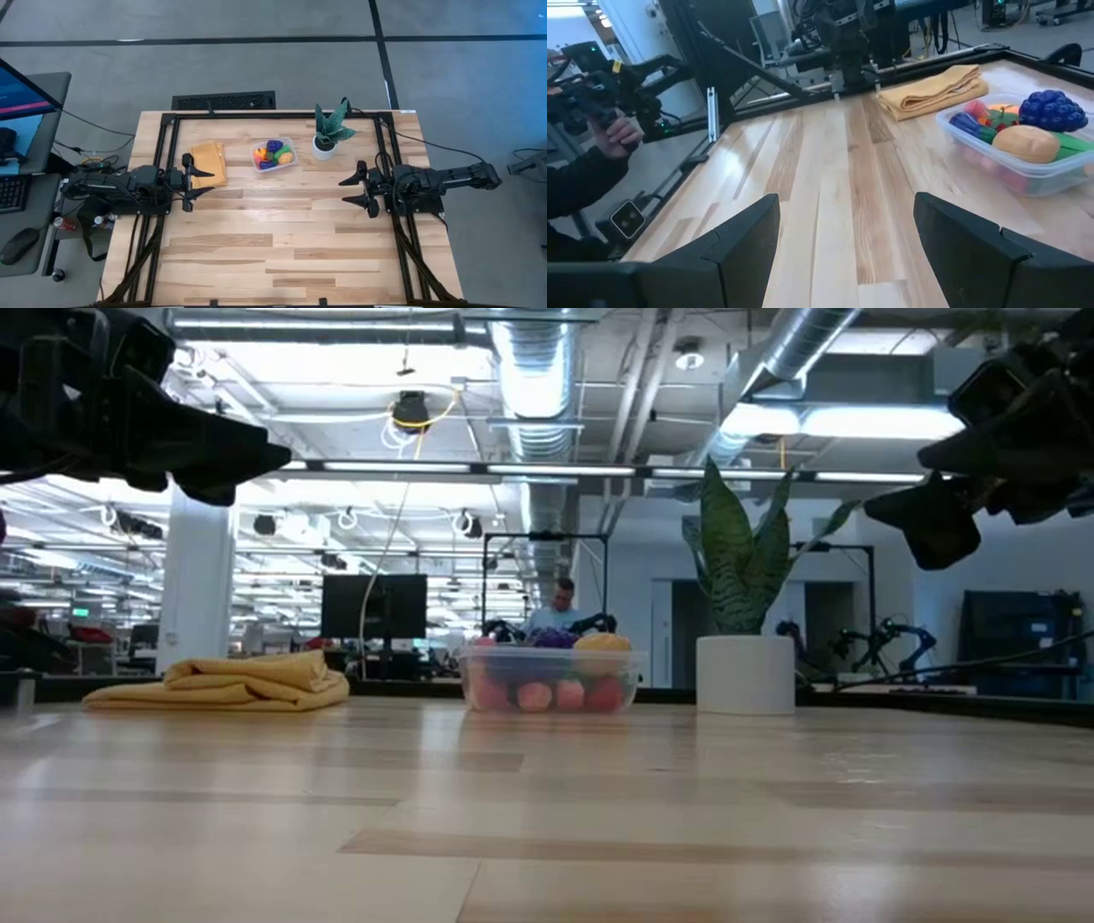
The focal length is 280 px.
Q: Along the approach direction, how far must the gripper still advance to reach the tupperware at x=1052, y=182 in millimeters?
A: The approach-axis offset between the TCP and the tupperware at x=1052, y=182 is 151 mm.
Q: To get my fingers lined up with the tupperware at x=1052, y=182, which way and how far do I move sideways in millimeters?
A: Lining my fingers up with the tupperware at x=1052, y=182 takes a sideways move of 220 mm to the right.
